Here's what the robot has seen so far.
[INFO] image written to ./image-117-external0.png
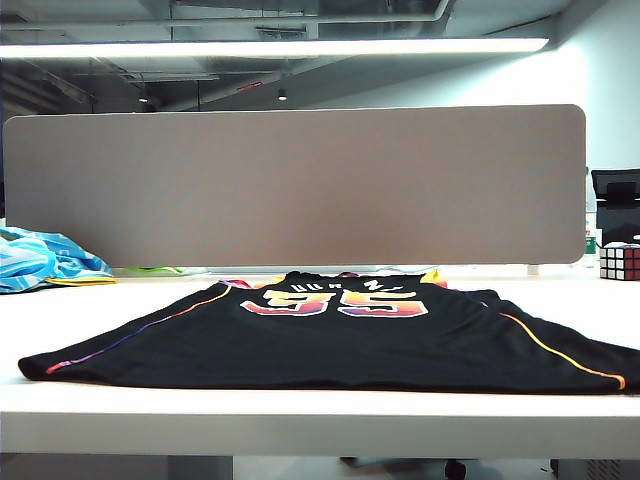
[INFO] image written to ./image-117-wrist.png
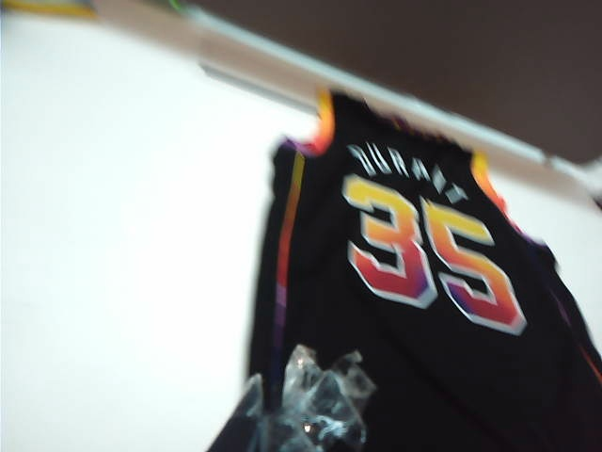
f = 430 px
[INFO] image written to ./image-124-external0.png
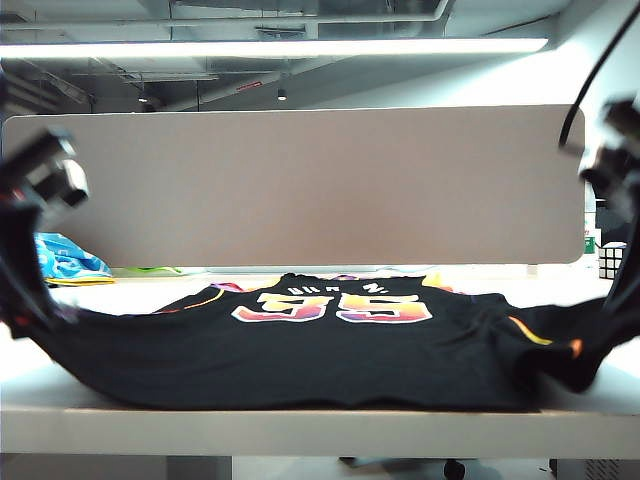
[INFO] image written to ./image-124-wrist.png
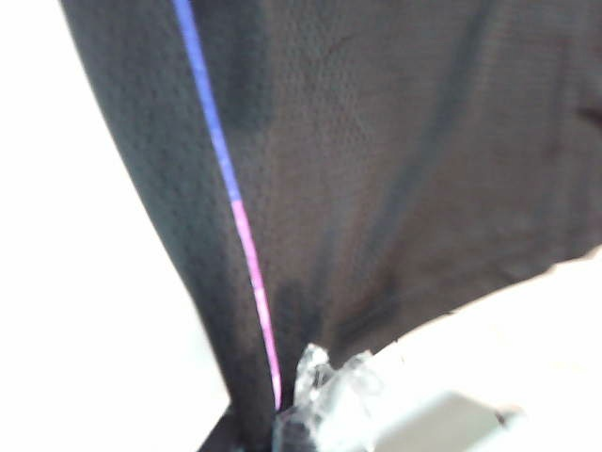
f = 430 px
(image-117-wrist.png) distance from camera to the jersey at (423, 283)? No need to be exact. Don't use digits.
Forty-four centimetres

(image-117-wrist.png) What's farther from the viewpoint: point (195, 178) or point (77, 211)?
Point (195, 178)

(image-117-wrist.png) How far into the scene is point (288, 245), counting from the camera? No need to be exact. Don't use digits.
Thirty-nine centimetres

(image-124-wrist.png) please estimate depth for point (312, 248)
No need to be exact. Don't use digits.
Sixteen centimetres

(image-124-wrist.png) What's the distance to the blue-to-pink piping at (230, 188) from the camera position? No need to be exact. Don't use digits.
Thirteen centimetres

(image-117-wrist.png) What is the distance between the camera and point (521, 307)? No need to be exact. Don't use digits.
Forty-eight centimetres

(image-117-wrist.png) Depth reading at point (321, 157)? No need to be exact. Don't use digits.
Fifty-one centimetres

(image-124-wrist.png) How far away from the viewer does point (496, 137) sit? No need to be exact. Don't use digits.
Twenty-one centimetres

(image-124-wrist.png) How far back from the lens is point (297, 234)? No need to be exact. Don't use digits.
Fifteen centimetres

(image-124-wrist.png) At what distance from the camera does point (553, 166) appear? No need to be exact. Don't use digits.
Twenty-three centimetres

